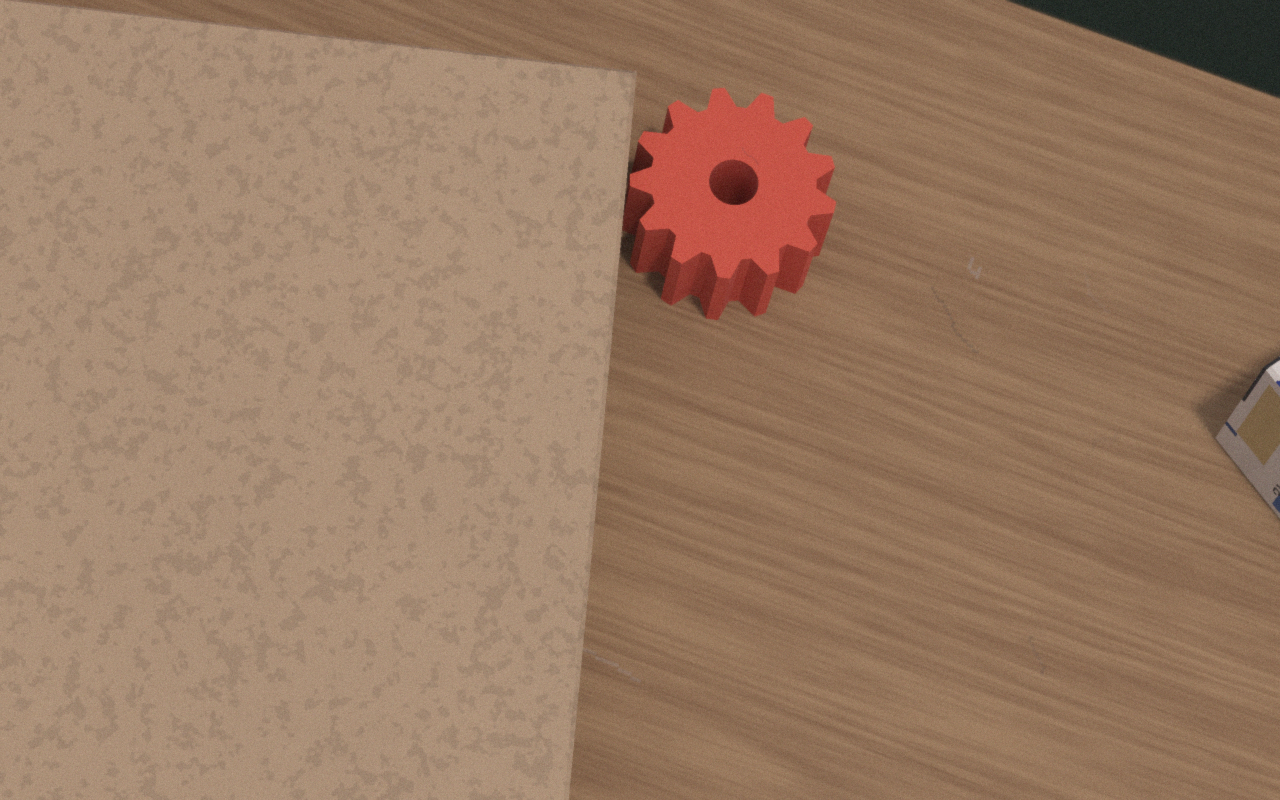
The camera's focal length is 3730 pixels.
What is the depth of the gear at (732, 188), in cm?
62.5
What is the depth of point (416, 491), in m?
0.59
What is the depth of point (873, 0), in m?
0.66
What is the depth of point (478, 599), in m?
0.58
